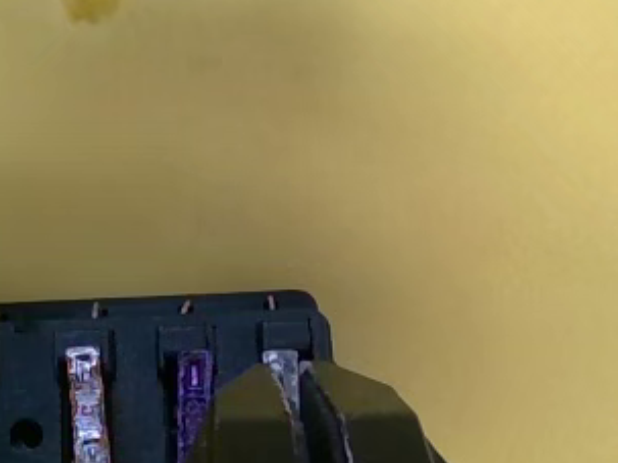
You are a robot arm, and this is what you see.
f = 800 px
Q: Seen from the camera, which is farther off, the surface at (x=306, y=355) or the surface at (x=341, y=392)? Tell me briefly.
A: Looks like the surface at (x=306, y=355).
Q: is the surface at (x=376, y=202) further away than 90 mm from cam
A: yes
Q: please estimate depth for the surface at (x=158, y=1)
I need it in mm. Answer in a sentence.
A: It's roughly 168 mm from the lens.
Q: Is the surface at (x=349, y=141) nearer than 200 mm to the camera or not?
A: yes
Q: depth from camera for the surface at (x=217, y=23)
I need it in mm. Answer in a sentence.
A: It's roughly 168 mm from the lens.
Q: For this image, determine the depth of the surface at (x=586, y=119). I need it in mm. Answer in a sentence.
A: The camera is 168 mm from the surface at (x=586, y=119).
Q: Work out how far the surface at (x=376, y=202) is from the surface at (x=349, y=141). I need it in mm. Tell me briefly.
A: ~14 mm
